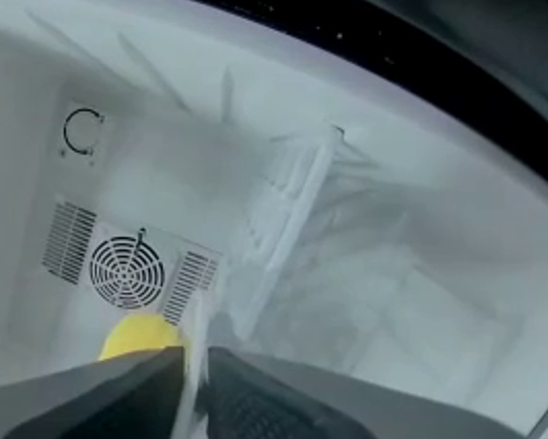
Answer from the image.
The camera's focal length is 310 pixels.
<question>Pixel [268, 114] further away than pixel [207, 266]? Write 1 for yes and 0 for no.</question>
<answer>0</answer>
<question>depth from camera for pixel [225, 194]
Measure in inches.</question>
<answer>11.5</answer>
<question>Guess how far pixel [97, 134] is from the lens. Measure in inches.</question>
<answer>10.1</answer>
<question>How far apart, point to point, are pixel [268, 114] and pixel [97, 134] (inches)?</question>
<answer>7.8</answer>
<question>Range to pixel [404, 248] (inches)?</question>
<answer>12.2</answer>
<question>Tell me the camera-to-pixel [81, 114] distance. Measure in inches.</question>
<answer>9.7</answer>
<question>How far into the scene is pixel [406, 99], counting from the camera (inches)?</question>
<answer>3.5</answer>
